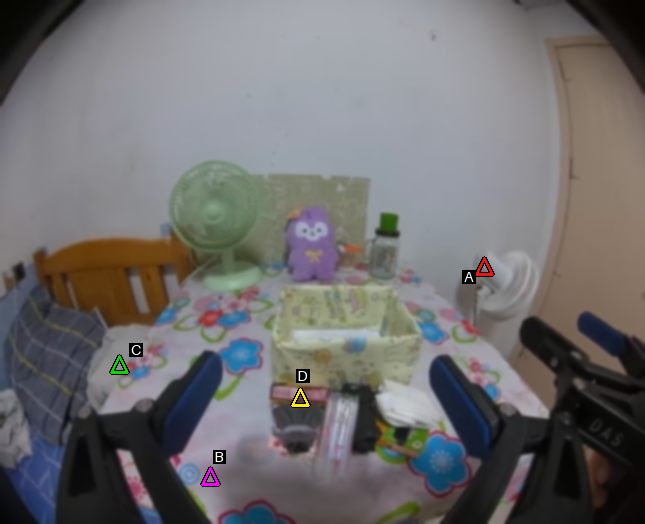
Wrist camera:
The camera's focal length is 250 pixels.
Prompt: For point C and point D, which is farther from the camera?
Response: point C

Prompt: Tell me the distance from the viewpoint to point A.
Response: roughly 72.8cm

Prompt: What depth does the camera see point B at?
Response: roughly 19.1cm

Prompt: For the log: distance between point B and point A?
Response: roughly 90.6cm

